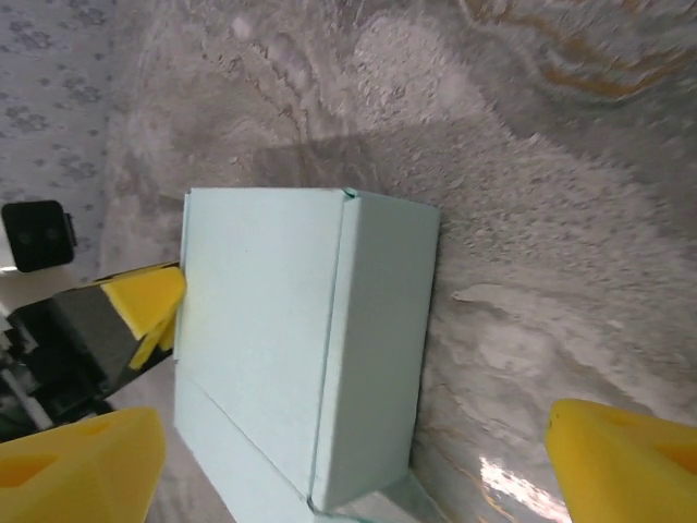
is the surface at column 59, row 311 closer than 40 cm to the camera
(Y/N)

Y

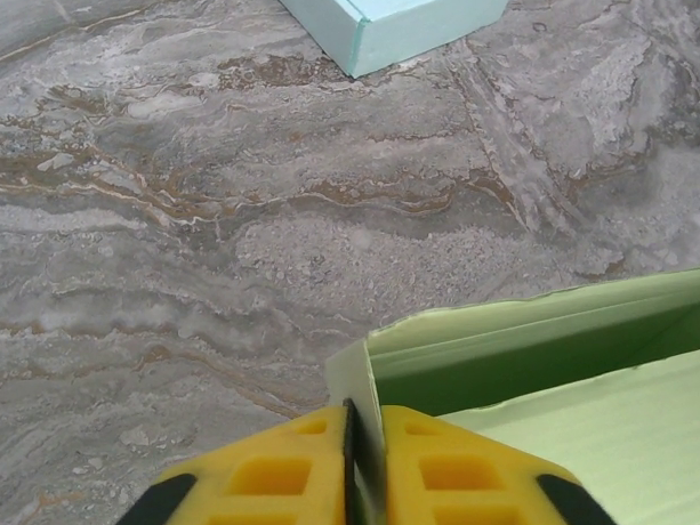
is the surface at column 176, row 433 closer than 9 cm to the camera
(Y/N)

N

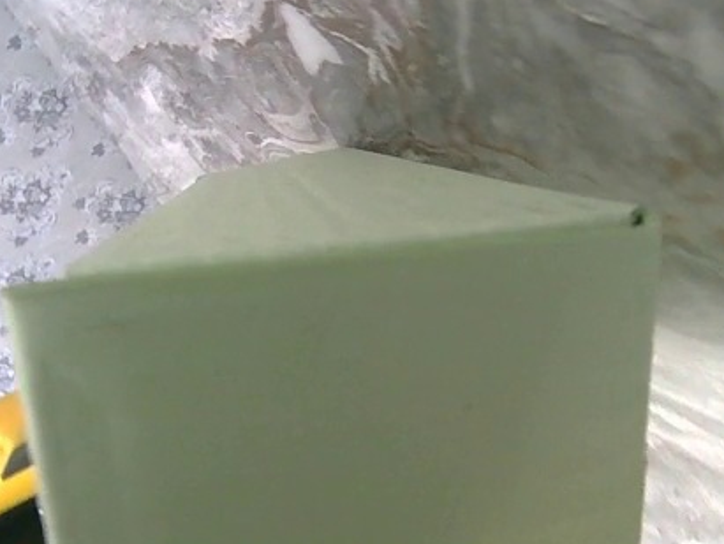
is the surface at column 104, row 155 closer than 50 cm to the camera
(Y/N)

N

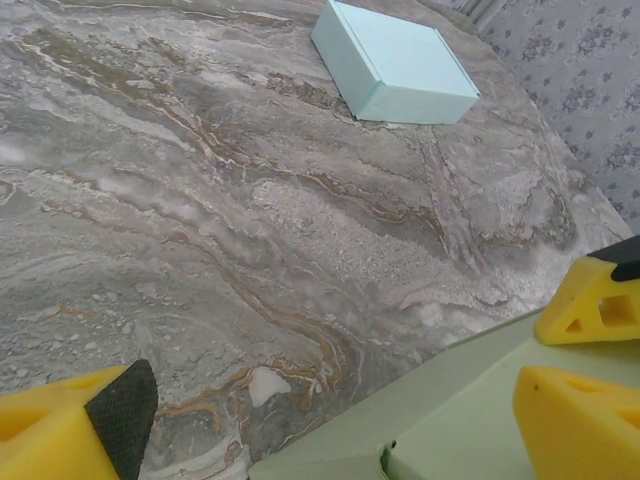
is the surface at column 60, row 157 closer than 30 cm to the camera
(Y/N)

Y

